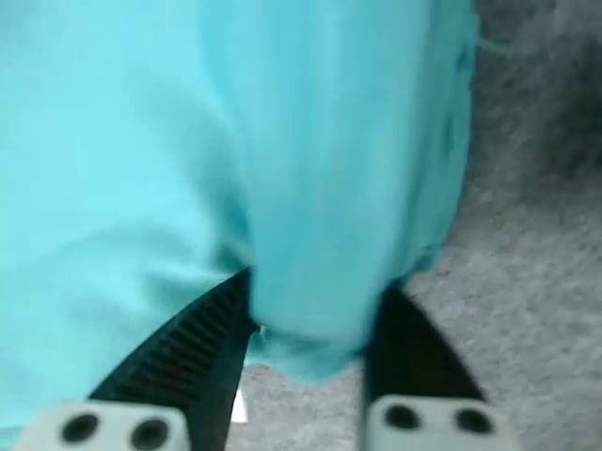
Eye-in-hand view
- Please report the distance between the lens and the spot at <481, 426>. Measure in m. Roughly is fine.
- approx. 0.07 meters
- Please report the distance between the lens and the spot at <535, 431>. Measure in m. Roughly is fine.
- approx. 0.17 meters
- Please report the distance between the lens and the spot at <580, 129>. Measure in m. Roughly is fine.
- approx. 0.10 meters
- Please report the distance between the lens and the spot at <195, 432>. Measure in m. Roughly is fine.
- approx. 0.08 meters
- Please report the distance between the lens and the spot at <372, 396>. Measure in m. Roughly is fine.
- approx. 0.08 meters
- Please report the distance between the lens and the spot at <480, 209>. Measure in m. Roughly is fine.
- approx. 0.11 meters
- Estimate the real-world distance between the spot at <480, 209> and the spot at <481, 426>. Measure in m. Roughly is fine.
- approx. 0.06 meters
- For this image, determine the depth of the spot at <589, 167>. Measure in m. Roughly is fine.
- approx. 0.10 meters
